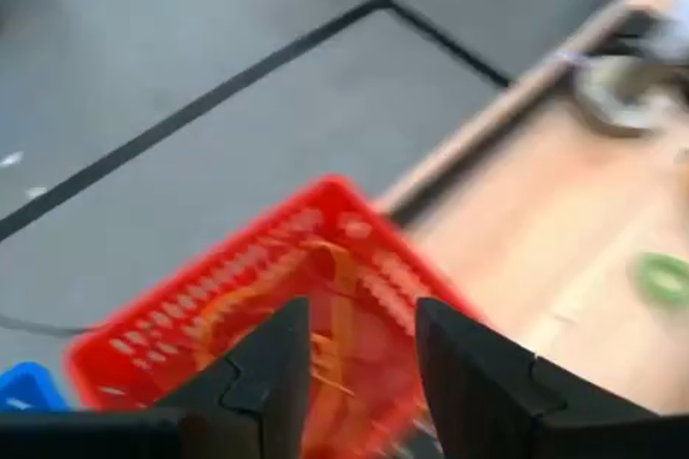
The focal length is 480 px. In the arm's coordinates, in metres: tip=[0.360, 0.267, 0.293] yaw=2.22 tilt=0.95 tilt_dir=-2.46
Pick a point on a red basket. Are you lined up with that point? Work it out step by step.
Red basket: at (201, 344)
Where the gripper would land if it went straight down: (358, 441)
Offset right in the image ≈ -0.078 m
Offset up in the image ≈ 0.046 m
Image right, in the arm's axes = (cos(yaw), sin(yaw)) = (cos(2.22), sin(2.22)) = (-0.605, 0.797)
Image up, in the arm's axes = (-sin(yaw), cos(yaw)) = (-0.797, -0.605)
Move = offset right × image right + offset up × image up = -0.078 × (-0.605, 0.797) + 0.046 × (-0.797, -0.605) = (0.011, -0.090) m
Target = tip + move = (0.360, 0.267) + (0.011, -0.090) = (0.371, 0.177) m
Distance to move = √(0.011² + (-0.090)²) = 0.091 m
Lined up (within 0.02 m)? 0.091 ≥ 0.02, so no
